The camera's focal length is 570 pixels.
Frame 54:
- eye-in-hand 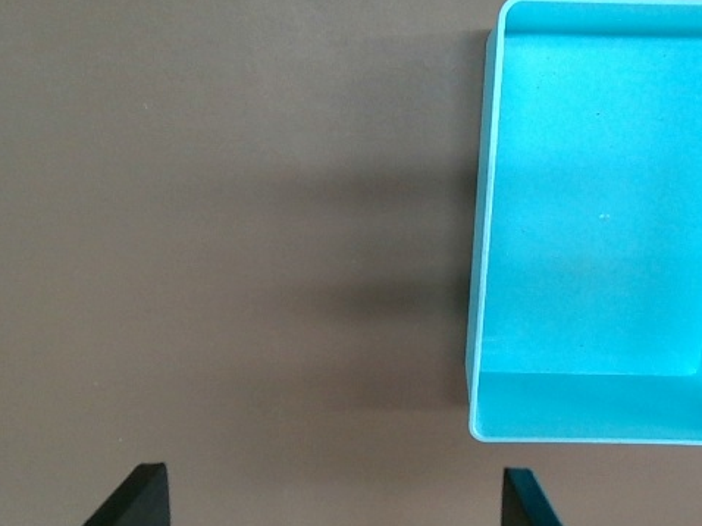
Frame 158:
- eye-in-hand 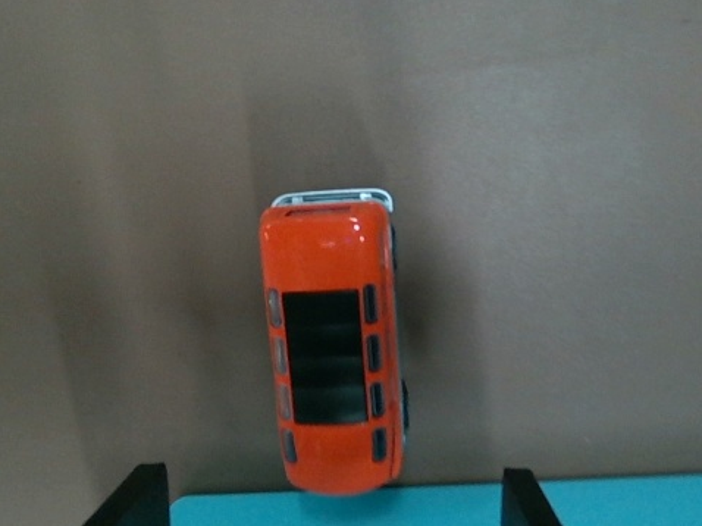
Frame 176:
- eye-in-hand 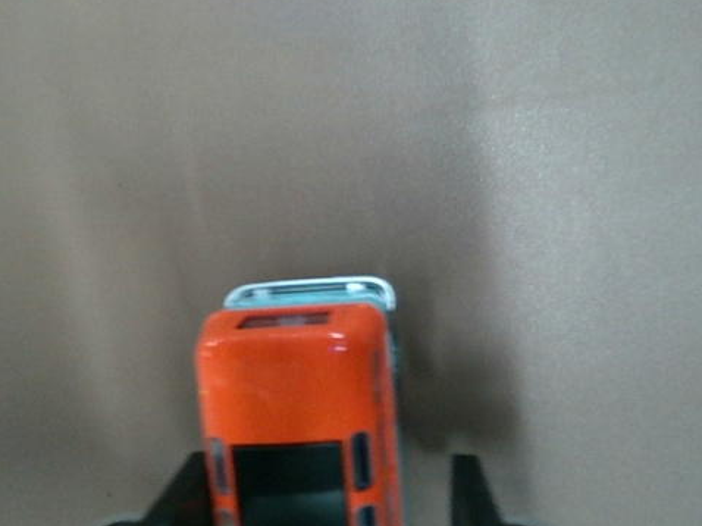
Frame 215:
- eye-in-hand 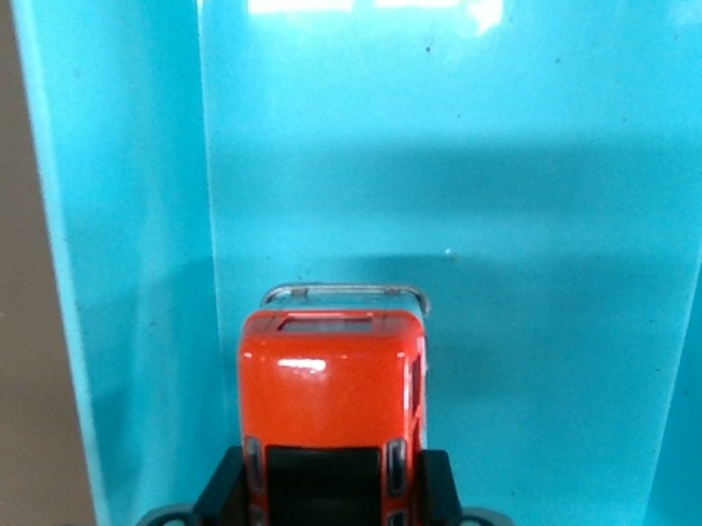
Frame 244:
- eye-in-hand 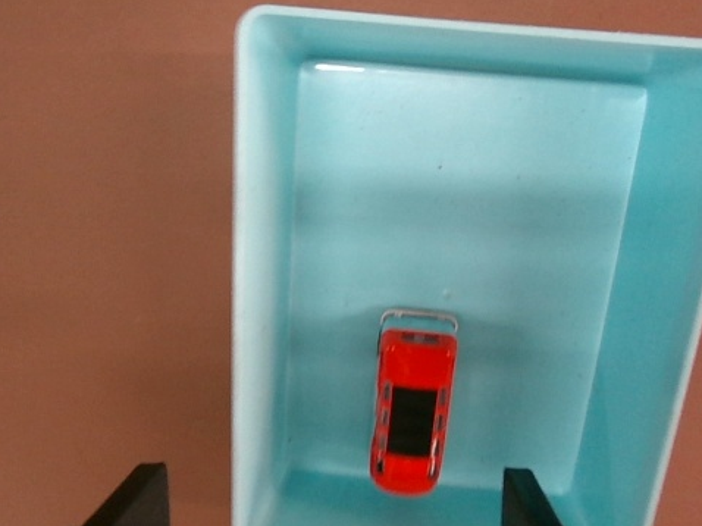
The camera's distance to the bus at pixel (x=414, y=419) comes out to 35.1 centimetres.
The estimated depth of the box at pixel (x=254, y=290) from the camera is 32.0 centimetres.
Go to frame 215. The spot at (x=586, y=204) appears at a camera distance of 24.1 centimetres.
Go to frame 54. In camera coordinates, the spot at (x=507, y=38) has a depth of 44.9 centimetres.
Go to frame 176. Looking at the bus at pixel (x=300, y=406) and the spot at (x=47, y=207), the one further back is the spot at (x=47, y=207).
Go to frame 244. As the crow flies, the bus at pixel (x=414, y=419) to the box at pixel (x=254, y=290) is 12.8 centimetres.
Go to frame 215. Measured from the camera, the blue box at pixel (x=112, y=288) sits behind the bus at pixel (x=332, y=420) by 5.1 centimetres.
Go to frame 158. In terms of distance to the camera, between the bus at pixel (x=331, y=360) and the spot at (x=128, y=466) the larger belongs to the spot at (x=128, y=466).
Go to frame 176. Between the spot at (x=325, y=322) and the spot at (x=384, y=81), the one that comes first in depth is the spot at (x=325, y=322).
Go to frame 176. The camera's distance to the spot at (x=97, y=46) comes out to 18.0 centimetres.
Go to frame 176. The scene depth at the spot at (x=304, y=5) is 17.1 centimetres.
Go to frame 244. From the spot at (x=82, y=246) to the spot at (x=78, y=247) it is 0.3 centimetres.
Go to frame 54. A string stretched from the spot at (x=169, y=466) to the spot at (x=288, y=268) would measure 24.6 centimetres.
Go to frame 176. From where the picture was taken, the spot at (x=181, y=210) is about 18.2 centimetres away.
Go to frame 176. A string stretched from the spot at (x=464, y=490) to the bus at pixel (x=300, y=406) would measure 4.5 centimetres.
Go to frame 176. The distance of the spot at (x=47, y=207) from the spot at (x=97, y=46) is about 5.3 centimetres.
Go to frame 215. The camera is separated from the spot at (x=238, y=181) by 25.3 centimetres.
